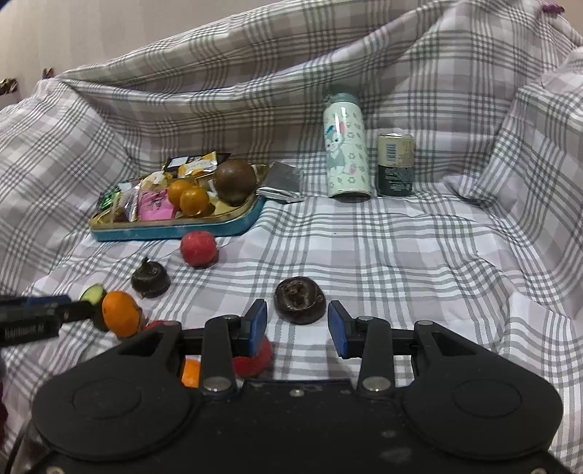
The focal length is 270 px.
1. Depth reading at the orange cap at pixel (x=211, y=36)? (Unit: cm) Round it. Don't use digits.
No orange cap in this image.
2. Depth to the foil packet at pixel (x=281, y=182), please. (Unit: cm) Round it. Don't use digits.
Thirty-nine centimetres.
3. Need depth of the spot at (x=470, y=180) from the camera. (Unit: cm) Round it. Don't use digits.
Thirty-five centimetres.
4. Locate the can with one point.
(x=395, y=164)
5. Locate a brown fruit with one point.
(x=233, y=181)
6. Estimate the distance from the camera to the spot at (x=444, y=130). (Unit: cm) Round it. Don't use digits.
Thirty-four centimetres.
